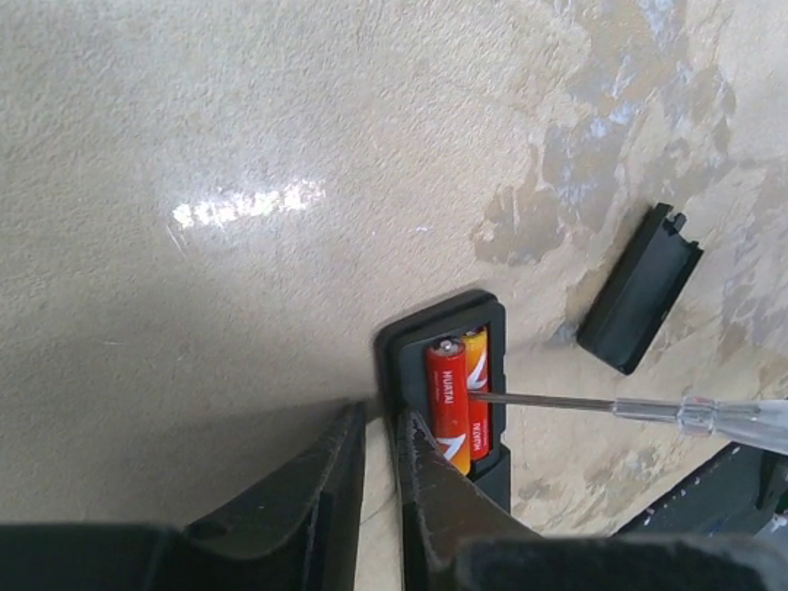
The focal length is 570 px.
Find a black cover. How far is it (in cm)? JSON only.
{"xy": [641, 289], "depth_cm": 20.3}
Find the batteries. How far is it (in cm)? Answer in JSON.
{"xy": [457, 402], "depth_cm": 15.2}
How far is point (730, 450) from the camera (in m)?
0.346
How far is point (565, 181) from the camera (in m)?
0.166
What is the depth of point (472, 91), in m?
0.134
